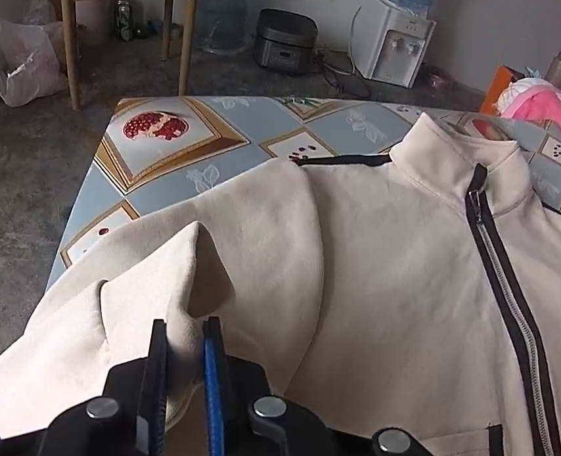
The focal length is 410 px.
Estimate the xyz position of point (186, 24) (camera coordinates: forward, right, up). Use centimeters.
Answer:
(107.3, -25.4, 61.0)

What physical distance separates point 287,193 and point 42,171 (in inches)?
33.90

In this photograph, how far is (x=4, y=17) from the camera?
103.1 centimetres

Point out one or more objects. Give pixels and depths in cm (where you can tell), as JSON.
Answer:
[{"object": "rice cooker", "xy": [286, 41], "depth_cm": 143.0}, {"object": "water dispenser", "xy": [400, 37]}]

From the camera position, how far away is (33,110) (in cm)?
105.9

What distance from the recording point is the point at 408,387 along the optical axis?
0.241 metres

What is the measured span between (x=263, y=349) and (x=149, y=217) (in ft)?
0.408

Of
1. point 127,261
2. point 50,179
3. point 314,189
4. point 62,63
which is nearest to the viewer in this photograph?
point 127,261

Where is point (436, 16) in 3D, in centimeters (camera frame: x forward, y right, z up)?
(169.3, 82.4, 100.9)

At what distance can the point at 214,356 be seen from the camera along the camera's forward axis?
0.316 feet

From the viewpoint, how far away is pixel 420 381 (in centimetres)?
24.6

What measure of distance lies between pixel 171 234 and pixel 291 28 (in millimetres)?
1414

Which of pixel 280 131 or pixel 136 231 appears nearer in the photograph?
pixel 136 231

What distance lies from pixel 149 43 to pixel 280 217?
1528 millimetres

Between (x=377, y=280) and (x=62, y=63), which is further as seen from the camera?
(x=62, y=63)

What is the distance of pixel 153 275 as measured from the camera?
14.0cm

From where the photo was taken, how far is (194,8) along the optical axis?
1.034 m

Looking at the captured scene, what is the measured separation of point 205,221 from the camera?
28.9cm
